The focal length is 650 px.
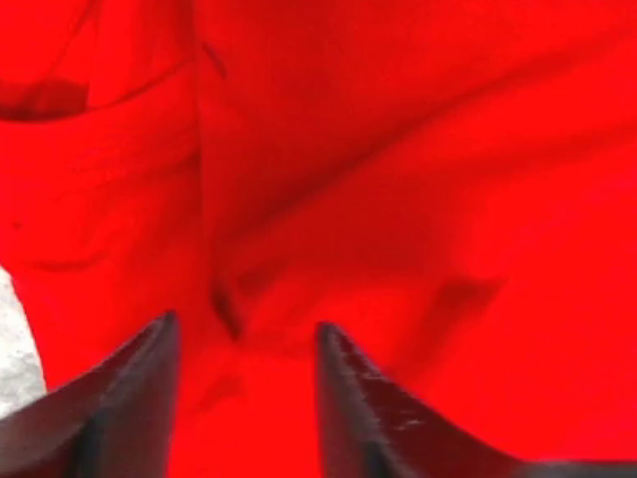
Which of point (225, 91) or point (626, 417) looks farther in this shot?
point (626, 417)

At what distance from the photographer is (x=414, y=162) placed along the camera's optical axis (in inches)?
7.83

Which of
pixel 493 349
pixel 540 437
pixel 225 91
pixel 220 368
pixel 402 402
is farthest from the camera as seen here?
pixel 540 437

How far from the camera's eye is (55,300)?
19.9 centimetres

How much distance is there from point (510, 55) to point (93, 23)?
11.7cm

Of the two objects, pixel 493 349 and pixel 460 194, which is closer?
pixel 460 194

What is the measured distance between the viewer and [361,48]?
0.182 meters

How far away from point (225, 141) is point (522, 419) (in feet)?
0.580

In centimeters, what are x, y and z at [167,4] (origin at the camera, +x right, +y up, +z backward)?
(-4.0, 6.2, -17.0)

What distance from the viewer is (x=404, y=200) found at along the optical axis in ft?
0.667

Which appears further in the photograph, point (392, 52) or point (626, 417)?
point (626, 417)

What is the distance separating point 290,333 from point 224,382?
0.030 metres

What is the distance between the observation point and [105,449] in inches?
3.22

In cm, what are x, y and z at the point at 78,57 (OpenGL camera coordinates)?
(-6.4, 4.9, -17.0)

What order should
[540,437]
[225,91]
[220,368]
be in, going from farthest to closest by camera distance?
[540,437], [220,368], [225,91]

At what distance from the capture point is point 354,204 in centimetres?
20.1

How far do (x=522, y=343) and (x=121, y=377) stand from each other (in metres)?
0.185

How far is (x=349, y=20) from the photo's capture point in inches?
7.05

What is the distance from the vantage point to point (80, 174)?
18.1 centimetres

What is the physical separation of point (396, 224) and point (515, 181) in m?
0.040

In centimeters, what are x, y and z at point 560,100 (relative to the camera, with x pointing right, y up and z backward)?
(7.3, 4.2, -20.1)

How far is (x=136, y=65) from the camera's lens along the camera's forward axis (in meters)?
0.173

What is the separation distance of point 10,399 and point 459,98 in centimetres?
18.2
